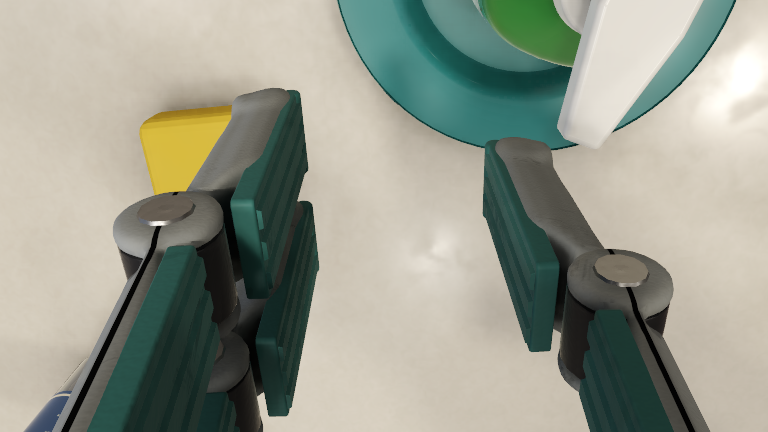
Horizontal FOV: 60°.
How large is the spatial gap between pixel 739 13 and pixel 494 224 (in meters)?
0.265

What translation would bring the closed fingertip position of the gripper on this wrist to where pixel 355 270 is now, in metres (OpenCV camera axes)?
(-0.020, 0.031, 0.264)

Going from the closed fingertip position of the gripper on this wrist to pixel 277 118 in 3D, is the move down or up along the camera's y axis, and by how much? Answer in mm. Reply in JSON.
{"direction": "up", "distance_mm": 19}

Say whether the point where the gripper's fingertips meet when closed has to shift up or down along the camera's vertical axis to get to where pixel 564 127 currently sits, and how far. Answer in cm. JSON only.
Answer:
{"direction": "up", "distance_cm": 2.3}

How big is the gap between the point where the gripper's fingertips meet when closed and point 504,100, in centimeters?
22.0

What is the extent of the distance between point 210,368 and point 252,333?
0.094ft

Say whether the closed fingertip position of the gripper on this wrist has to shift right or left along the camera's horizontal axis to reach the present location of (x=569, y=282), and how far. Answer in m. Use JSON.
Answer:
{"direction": "right", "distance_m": 0.024}

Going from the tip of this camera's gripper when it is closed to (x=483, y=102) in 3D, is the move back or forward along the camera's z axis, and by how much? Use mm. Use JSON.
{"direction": "forward", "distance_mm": 204}

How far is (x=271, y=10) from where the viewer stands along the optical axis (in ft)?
1.125

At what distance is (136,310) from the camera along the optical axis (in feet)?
0.247

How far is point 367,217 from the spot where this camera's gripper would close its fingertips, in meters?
0.251

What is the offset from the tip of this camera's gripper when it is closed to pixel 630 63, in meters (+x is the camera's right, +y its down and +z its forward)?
(0.055, -0.037, 0.025)

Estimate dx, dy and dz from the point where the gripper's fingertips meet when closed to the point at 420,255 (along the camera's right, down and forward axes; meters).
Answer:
(0.018, 0.022, 0.258)

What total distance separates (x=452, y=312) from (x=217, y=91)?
0.186 m

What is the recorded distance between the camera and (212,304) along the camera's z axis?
9.1 centimetres

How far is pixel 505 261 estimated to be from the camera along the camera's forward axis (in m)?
0.126

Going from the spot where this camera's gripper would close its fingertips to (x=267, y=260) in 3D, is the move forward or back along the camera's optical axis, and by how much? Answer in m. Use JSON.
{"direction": "back", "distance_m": 0.028}

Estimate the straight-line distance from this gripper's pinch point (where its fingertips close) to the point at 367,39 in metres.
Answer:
0.213

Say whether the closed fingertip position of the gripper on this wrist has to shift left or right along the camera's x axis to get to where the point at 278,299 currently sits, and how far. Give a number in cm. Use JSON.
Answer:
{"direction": "left", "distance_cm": 2.2}

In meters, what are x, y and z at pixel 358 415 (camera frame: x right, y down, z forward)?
(-0.017, 0.130, 0.438)
